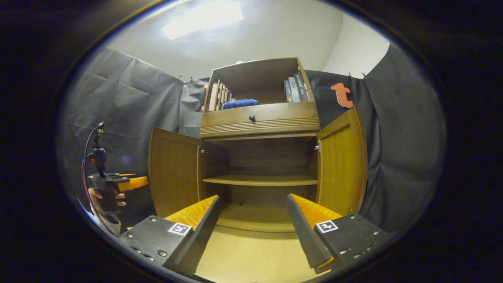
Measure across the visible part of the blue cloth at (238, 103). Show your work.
Real span: about 19.3 cm
Edge pixels: (222, 106), (257, 101)
Apparent span = sqrt((257 - 222)^2 + (106 - 101)^2) = 35 px
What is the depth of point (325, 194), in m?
0.377
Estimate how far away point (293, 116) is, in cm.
53.7
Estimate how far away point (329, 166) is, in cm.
37.6
